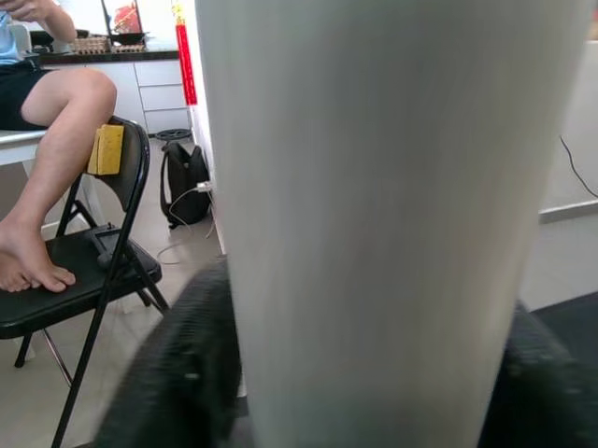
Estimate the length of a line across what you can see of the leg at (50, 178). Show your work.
Actual size ≈ 48.0 cm
Edges: (29, 274), (76, 69)
Apparent size = √((76 - 29)² + (274 - 69)²) = 210 px
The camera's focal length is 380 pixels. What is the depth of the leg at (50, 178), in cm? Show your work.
Distance from the camera = focal length × actual size / apparent size = 380 × 48.0 / 210 = 86.9 cm
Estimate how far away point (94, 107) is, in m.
0.85
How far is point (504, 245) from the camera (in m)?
0.06
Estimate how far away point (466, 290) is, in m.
0.06
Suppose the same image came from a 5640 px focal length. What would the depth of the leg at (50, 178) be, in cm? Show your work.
Distance from the camera = focal length × actual size / apparent size = 5640 × 48.0 / 210 = 1289.1 cm
